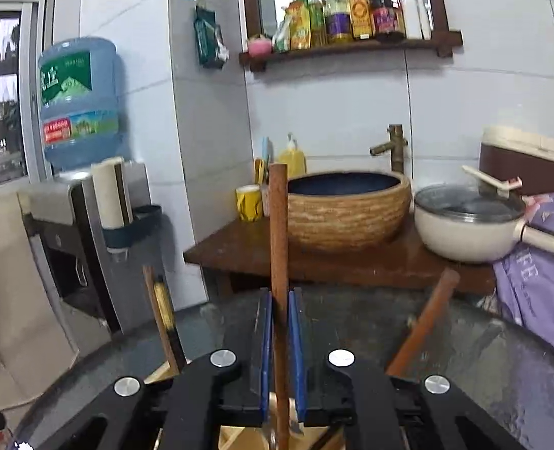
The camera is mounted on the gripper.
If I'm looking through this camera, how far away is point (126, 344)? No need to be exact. 47 cm.
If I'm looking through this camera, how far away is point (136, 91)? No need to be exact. 83 cm.
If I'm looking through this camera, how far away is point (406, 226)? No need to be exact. 85 cm.
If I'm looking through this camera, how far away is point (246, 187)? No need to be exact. 108 cm.
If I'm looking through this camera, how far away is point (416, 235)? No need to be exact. 79 cm.
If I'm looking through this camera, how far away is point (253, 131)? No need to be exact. 116 cm.
